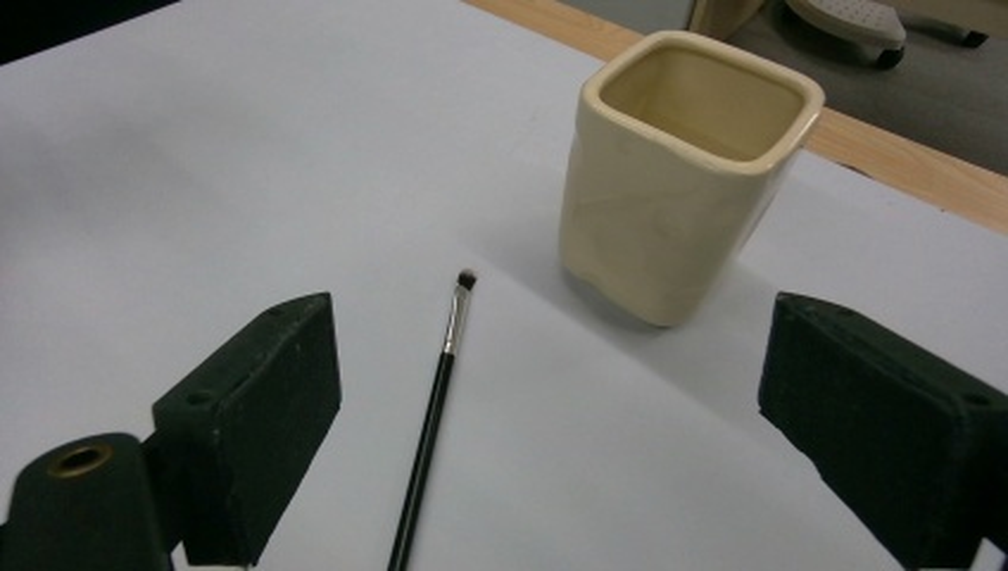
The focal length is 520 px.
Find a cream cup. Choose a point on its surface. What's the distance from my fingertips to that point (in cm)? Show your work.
Where the fingertips would meet: pixel (543, 325), depth ≈ 11.2 cm
Cream cup: pixel (683, 172), depth ≈ 18.6 cm
Ahead = object depth - fingertip depth = 18.6 - 11.2 = 7.4 cm
Right of the fingertips ≈ 5.6 cm
Down from the fingertips ≈ -4.9 cm
Straight-line distance = √(ahead² + right² + down²) = √(7.4² + 5.6² + (-4.9)²) = 10.5 cm
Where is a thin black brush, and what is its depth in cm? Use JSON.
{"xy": [431, 419], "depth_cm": 23.0}
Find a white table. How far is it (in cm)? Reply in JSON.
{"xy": [141, 179], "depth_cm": 32.5}
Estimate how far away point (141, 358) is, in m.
0.249
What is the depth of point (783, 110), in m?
0.220
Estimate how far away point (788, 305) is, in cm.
8.9
